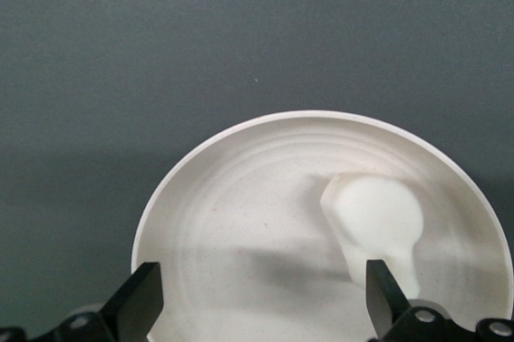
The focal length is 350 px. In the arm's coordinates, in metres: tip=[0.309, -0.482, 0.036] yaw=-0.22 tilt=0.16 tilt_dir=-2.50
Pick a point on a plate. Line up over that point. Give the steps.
Plate: pixel (259, 289)
Where the gripper would land: (277, 242)
Offset right in the image ≈ -0.011 m
Offset up in the image ≈ -0.031 m
Image right, in the arm's axes = (cos(yaw), sin(yaw)) = (cos(-0.22), sin(-0.22)) = (0.976, -0.218)
Image up, in the arm's axes = (-sin(yaw), cos(yaw)) = (0.218, 0.976)
Move = offset right × image right + offset up × image up = -0.011 × (0.976, -0.218) + (-0.031) × (0.218, 0.976) = (-0.017, -0.028) m
New position = tip + move = (0.309, -0.482) + (-0.017, -0.028) = (0.292, -0.510) m
Length of the move = √((-0.017)² + (-0.028)²) = 0.033 m
Lined up to begin with (within 0.02 m)? 0.033 ≥ 0.02, so no
